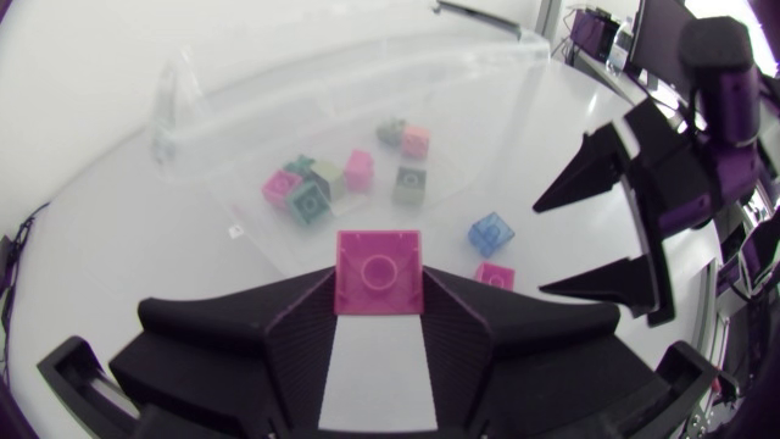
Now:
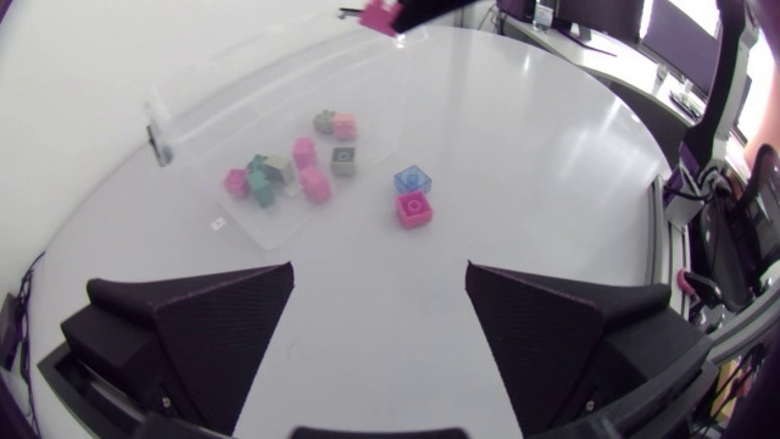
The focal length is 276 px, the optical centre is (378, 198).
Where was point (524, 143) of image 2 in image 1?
[603, 200]
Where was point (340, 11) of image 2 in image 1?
[436, 3]
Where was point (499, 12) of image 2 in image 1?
[572, 45]
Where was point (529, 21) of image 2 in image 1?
[602, 60]
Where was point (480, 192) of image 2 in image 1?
[557, 254]
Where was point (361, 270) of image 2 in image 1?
[409, 333]
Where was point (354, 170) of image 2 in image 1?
[421, 200]
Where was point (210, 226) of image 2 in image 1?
[227, 231]
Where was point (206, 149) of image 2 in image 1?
[220, 156]
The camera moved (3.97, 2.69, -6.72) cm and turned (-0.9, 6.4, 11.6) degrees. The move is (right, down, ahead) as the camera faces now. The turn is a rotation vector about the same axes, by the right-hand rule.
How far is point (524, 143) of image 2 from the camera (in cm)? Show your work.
Same point in image 1: (603, 200)
Lens distortion: too large to triangulate
Depth ≈ 39.5 cm
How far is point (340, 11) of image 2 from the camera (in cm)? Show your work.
Same point in image 1: (436, 3)
Lens distortion: too large to triangulate
Depth ≈ 31.3 cm
